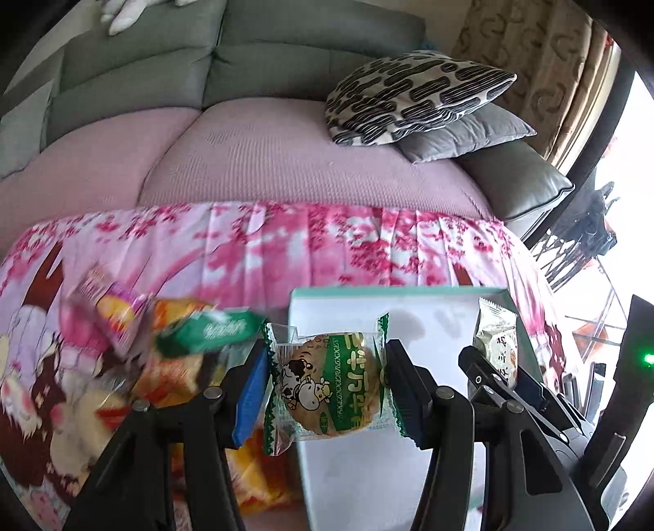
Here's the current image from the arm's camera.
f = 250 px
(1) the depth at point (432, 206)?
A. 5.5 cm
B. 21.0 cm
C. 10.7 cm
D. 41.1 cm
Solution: D.
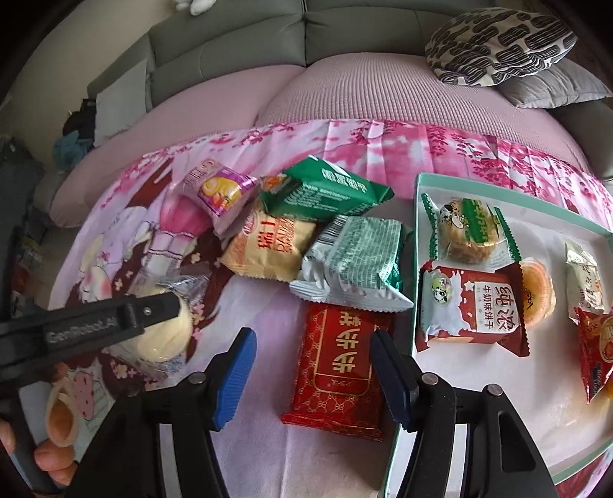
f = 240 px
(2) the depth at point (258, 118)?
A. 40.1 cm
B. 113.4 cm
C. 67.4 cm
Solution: A.
